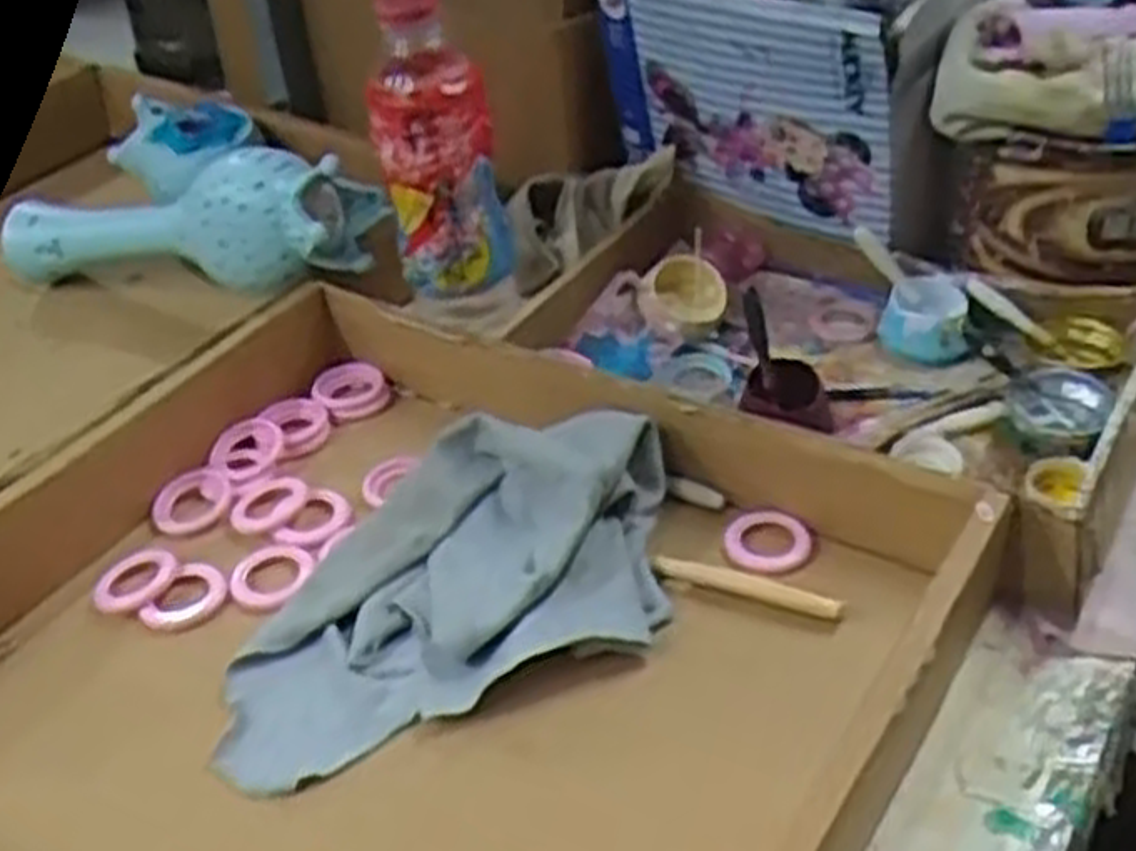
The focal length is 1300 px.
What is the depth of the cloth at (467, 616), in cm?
53.0
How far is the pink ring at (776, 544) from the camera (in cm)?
57.0
